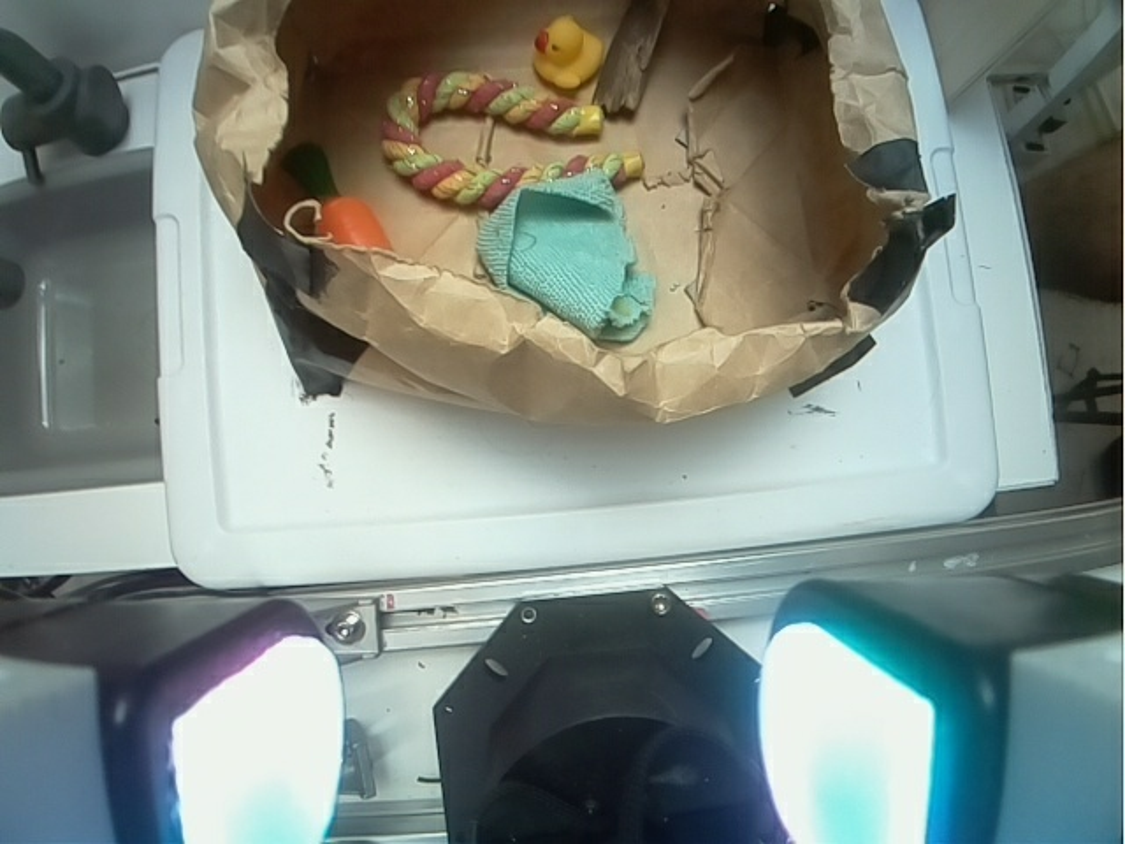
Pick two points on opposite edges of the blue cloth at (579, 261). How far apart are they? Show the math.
True size: about 5.8 cm
Endpoints: (517, 289), (630, 240)
Apparent size = sqrt((630 - 517)^2 + (289 - 240)^2) = 123 px
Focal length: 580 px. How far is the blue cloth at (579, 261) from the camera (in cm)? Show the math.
Distance = focal length * true size / apparent size = 580 * 5.8 / 123 = 27.3 cm
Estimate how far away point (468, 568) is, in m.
0.272
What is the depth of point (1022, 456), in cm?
26.8
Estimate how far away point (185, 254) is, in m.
0.283
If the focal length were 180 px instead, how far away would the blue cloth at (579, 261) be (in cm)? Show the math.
Distance = focal length * true size / apparent size = 180 * 5.8 / 123 = 8.5 cm
